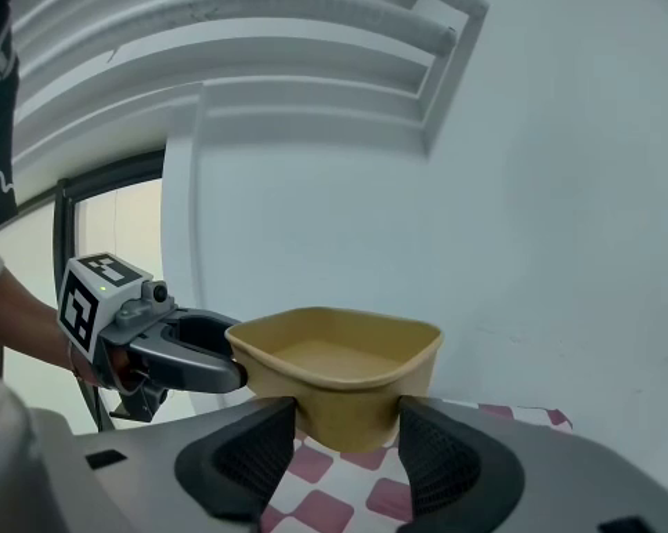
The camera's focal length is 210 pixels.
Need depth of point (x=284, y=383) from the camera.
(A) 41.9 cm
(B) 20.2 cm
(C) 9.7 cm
C

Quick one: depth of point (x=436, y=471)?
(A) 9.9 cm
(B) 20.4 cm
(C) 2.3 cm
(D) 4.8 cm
D

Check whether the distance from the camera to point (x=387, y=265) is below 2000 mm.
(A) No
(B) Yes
B

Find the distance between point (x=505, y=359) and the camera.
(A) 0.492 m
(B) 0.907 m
A

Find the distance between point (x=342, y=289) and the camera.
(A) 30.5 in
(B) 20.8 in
A

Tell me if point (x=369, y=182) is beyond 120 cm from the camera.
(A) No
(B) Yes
A

